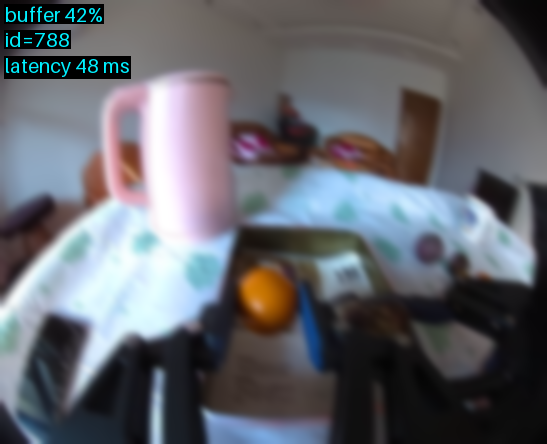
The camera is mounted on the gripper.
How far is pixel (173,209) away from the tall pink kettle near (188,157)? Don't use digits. Seventy-two millimetres
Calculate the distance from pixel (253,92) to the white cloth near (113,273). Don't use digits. Four thousand thirteen millimetres
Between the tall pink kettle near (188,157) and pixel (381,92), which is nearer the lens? The tall pink kettle near (188,157)
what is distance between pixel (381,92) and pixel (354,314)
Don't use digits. Four thousand six hundred five millimetres
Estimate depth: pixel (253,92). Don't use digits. Three thousand two hundred ten millimetres
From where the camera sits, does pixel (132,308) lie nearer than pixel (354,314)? No
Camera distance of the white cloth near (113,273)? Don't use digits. Two hundred ten millimetres
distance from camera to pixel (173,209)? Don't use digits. Two hundred fifty-nine millimetres
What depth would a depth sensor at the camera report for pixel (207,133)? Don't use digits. Two hundred thirty millimetres
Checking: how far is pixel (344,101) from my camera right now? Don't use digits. Three thousand four hundred forty-three millimetres
